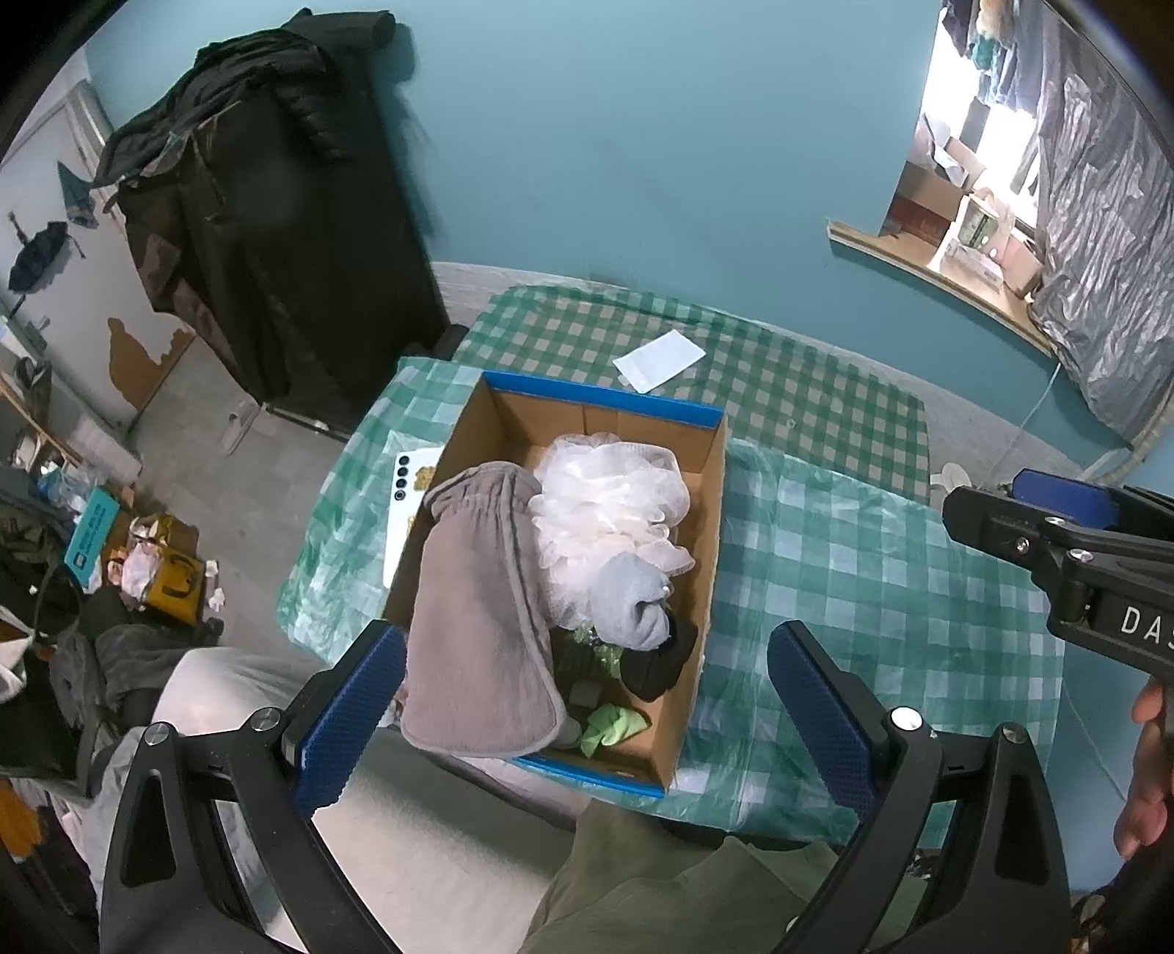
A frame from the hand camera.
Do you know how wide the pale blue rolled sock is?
1.9 in
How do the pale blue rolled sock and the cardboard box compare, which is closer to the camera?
the pale blue rolled sock
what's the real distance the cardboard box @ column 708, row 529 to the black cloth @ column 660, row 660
4.2 in
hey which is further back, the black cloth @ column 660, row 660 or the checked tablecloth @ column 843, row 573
the checked tablecloth
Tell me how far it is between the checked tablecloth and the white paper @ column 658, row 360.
27.0 in
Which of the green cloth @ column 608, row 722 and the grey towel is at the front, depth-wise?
the grey towel
